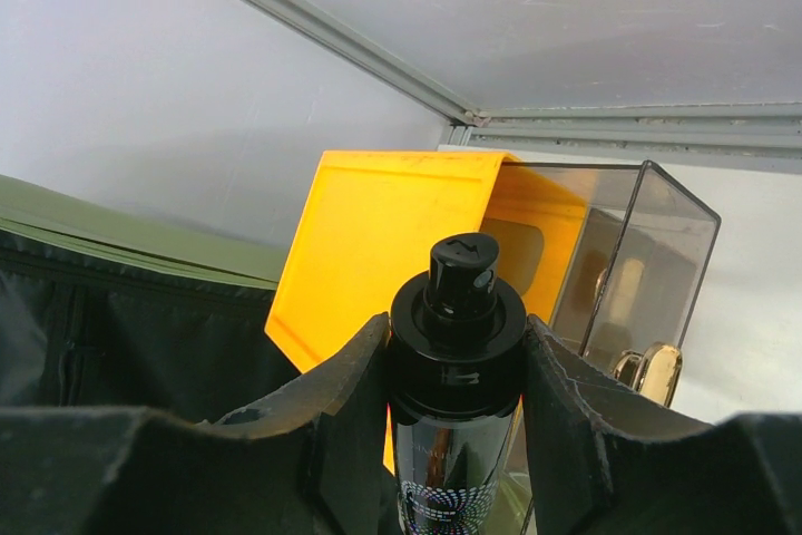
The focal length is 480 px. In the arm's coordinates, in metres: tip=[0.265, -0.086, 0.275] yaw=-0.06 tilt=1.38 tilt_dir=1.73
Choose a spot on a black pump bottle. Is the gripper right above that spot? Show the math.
Black pump bottle: pixel (459, 314)
Going straight down, the gripper lands at: (769, 398)
Error right in the picture ≈ 0.029 m (as if seen from straight overhead; perspective puts the point's pixel left of the landing spot)
Error up in the picture ≈ -0.009 m (as if seen from straight overhead; perspective puts the point's pixel above the landing spot)
Picture right, in the arm's axes = (cos(yaw), sin(yaw)) = (cos(-0.06), sin(-0.06)) = (0.998, -0.060)
Picture up, in the arm's axes = (-sin(yaw), cos(yaw)) = (0.060, 0.998)
Move = error right × picture right + error up × picture up = 0.029 × (0.998, -0.060) + (-0.009) × (0.060, 0.998) = (0.028, -0.011) m
Goal = tip + move = (0.265, -0.086) + (0.028, -0.011) = (0.293, -0.097) m
Distance to move = √(0.028² + (-0.011)²) = 0.030 m
Lined up (within 0.02 m)? 0.030 ≥ 0.02, so no
